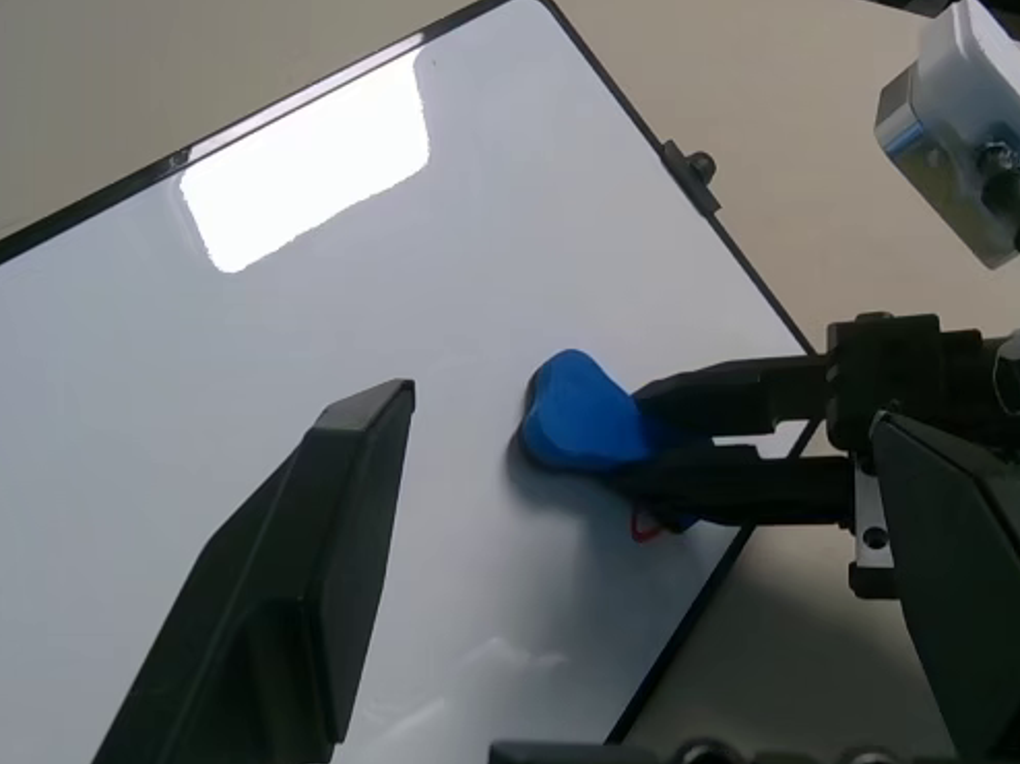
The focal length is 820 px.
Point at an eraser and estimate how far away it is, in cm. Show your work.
Position in the image: (581, 416)
Edge pixels: (532, 382), (622, 467)
Size in the image = √((622 - 532)² + (467 - 382)²) = 124 px
Actual size ≈ 4.4 cm
Distance from the camera = focal length · actual size / size in the image = 820 · 4.4 / 124 = 29.1 cm
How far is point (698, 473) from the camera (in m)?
0.272
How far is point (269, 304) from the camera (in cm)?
25.7
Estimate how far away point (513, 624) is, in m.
0.265
